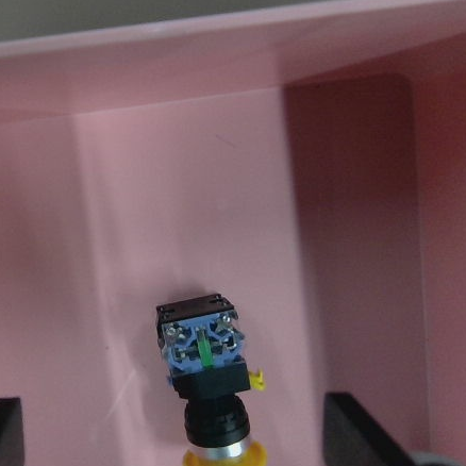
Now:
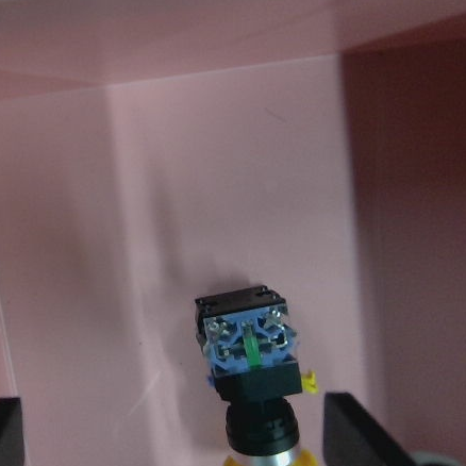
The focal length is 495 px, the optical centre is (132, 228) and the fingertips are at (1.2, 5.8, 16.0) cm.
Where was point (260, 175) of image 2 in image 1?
[212, 194]
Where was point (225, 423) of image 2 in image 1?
[183, 420]
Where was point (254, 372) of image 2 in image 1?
[208, 372]
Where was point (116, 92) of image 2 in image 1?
[81, 120]
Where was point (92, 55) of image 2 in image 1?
[57, 93]
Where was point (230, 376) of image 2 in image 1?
[186, 376]
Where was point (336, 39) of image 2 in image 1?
[278, 75]
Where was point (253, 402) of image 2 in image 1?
[207, 399]
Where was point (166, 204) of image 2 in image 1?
[129, 222]
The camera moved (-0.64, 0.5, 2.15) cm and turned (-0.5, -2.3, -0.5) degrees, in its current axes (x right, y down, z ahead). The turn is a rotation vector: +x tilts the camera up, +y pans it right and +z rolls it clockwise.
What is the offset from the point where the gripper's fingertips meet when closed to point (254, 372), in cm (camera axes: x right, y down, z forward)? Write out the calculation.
Match in image 1: (208, 372)
Lens distortion: small
Without the rotation = (208, 372) rotated by (0.5, 2.3, 0.5) degrees = (227, 369)
Disparity in x = 227 - 254 = -27 px
Pixels from centre = 227 - 132 = 95 px
Depth = (focal length · move right - pixels from centre · move ahead) / disparity = (495 · (-0.64) - 95 · 2.15) / (-27) = (-316.8 - 204.25) / (-27) = -521.05 / (-27) = 19.3 cm
Right of the camera = (x - centre x) · depth / focal length = (254 - 132) · 19.3 / 495 = 4.8 cm
Down from the camera = (y - centre y) · depth / focal length = (372 - 228) · 19.3 / 495 = 5.6 cm
From the fingertips = (right, down, depth) - fingertips = (4.8, 5.6, 19.3) - (1.2, 5.8, 16.0) = (3.6, -0.2, 3.3) cm
Between the fingers? no
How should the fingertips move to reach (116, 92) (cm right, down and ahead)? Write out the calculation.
Match in image 1: (81, 120)
Lens distortion: small
Without the rotation = (81, 120) rotated by (0.5, 2.3, 0.5) degrees = (102, 115)
Disparity in y = 115 - 92 = 23 px
Pixels from centre = 115 - 228 = -113 px
Depth = (focal length · move down - pixels from centre · move ahead) / disparity = (495 · 0.5 - (-113) · 2.15) / 23 = (247.5 - (-242.95)) / 23 = 490.45 / 23 = 21.3 cm
Right of the camera = (x - centre x) · depth / focal length = (116 - 132) · 21.3 / 495 = -0.7 cm
Down from the camera = (y - centre y) · depth / focal length = (92 - 228) · 21.3 / 495 = -5.9 cm
From the fingertips = (right, down, depth) - fingertips = (-0.7, -5.9, 21.3) - (1.2, 5.8, 16.0) = (-1.9, -11.7, 5.3) cm
Between the fingers? no
